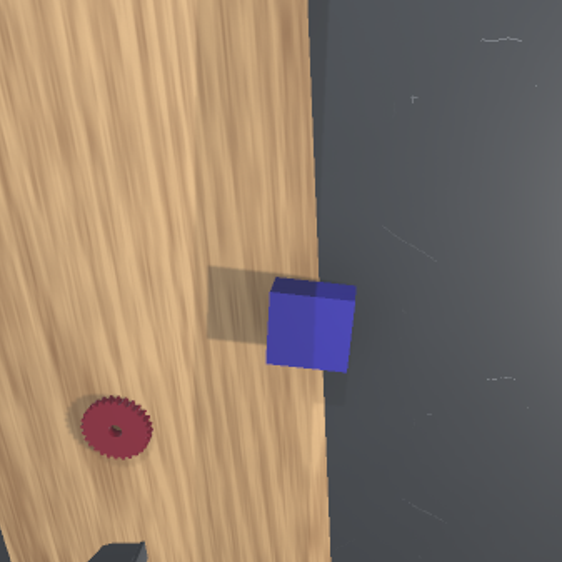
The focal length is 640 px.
(1) how much left or right till im lined up with the block
A: right 25 mm
B: left 25 mm
Solution: B
(2) Please estimate how far the gear lies ahead of the gripper tips along its pointing axis.
A: 237 mm
B: 121 mm
Solution: A
(3) Is the gap between the fingertips and the surface at (322, 316) smaller than 100 mm?
A: Yes
B: No
Solution: B
